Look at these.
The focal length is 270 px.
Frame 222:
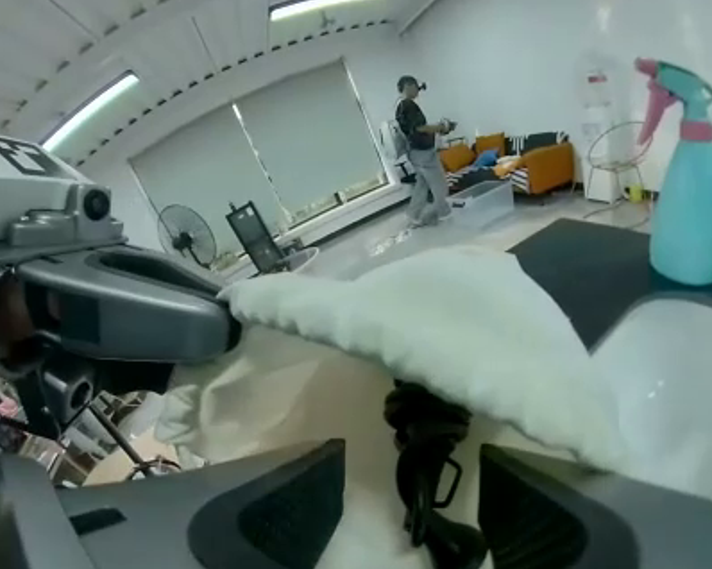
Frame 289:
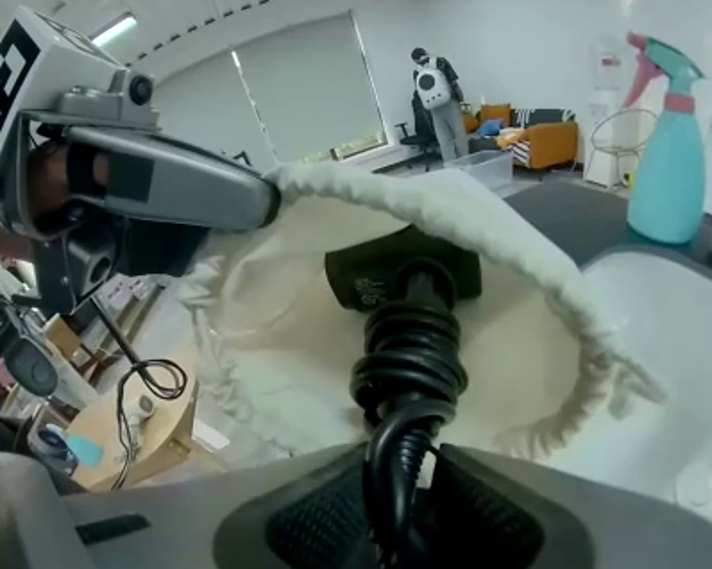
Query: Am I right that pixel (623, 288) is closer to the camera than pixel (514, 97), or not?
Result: yes
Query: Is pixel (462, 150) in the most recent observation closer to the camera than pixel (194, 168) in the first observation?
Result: yes
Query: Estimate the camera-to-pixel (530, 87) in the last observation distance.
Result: 2.23 m
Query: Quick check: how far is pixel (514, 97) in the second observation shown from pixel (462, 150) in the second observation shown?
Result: 0.92 m
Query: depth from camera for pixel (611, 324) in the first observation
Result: 0.16 m
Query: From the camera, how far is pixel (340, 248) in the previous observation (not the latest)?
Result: 3.58 m
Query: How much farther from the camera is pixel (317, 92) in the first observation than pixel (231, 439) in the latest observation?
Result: 2.54 m
